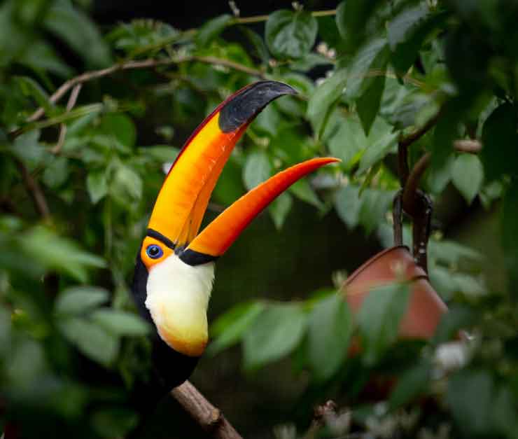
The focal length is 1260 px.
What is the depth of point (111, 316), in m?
0.781
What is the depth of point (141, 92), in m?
1.572
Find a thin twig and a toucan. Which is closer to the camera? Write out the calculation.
Thin twig: at (136, 66), depth: about 147.7 cm
Toucan: at (183, 242), depth: about 122.4 cm
Comparison: 122.4 < 147.7
Answer: toucan
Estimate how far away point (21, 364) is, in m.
0.740
